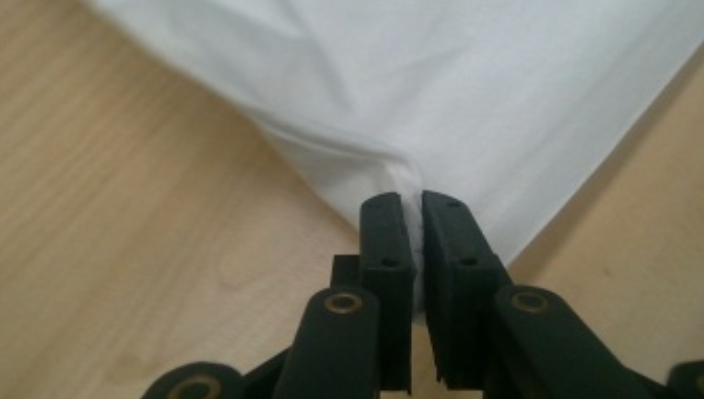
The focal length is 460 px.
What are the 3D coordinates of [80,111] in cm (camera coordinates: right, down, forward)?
(-9.7, -3.1, 16.5)

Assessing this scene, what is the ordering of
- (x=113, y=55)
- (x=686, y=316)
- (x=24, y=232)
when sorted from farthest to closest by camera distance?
(x=113, y=55), (x=24, y=232), (x=686, y=316)

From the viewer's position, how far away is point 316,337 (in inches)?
2.55

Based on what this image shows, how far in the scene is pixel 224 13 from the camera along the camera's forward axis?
0.557 feet

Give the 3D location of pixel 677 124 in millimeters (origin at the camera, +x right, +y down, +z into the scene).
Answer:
(110, -25, 149)

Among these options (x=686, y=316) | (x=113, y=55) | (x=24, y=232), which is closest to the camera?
(x=686, y=316)

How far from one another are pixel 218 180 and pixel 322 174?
0.04 metres

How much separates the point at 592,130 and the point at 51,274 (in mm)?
183

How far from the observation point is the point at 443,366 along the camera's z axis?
0.08m

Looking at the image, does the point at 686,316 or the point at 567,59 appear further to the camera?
the point at 567,59

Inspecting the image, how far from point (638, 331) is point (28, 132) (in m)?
0.21

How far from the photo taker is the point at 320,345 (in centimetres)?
6.3

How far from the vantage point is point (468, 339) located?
3.09 inches

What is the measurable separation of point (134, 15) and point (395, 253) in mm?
150

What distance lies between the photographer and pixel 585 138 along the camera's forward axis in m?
0.15

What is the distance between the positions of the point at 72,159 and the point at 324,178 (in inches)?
3.54

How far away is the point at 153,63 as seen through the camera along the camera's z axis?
0.17m

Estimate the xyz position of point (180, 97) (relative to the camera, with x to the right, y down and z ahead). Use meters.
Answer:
(-0.061, -0.037, 0.164)

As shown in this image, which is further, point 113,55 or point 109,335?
point 113,55

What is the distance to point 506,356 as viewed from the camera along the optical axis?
66mm

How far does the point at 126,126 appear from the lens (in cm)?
16.2

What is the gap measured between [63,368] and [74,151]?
0.07 meters
